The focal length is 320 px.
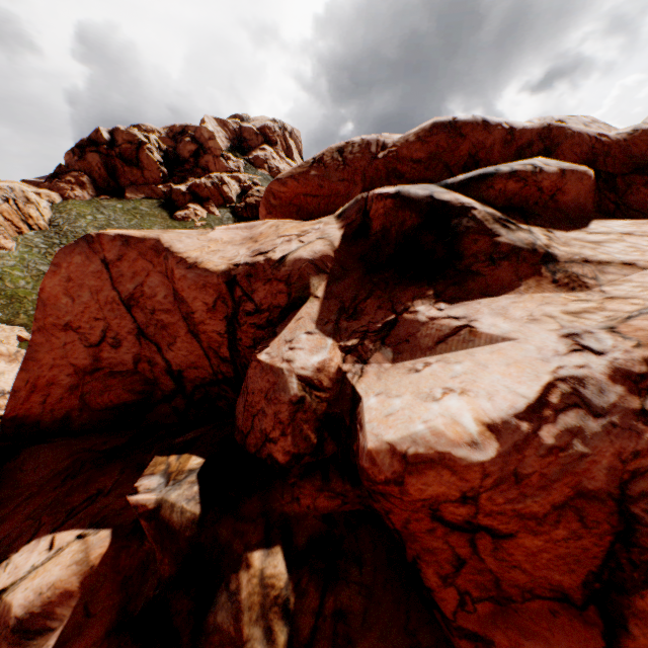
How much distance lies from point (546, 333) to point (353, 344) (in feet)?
20.0

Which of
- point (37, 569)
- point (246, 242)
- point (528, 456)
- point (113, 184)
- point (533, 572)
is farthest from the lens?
point (113, 184)

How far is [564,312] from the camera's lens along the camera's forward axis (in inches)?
403

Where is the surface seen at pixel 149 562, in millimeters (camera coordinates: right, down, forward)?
(-5976, 8159, 11086)

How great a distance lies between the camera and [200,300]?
1645cm

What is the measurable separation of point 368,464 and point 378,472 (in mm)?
359

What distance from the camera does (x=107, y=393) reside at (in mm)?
18500

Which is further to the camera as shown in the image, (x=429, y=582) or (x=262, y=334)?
(x=262, y=334)

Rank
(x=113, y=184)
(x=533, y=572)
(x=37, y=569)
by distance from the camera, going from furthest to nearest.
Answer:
(x=113, y=184), (x=37, y=569), (x=533, y=572)

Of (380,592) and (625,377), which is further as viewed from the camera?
(380,592)

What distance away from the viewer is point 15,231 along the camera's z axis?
4084 centimetres

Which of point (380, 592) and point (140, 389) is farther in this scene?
point (140, 389)

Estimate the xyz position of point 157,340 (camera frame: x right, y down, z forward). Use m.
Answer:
(-9.49, 0.95, 18.45)

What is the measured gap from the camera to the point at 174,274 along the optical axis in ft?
54.8

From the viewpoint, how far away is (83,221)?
47812 mm

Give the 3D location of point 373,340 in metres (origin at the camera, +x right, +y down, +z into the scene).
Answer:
(1.86, 0.63, 12.28)

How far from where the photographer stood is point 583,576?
6926 mm

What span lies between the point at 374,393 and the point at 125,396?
15.0m

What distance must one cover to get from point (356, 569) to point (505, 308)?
9523 millimetres

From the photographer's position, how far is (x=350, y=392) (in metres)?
11.1

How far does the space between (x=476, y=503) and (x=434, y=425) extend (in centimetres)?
179

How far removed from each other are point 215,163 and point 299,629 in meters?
76.2

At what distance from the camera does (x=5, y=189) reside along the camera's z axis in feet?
134
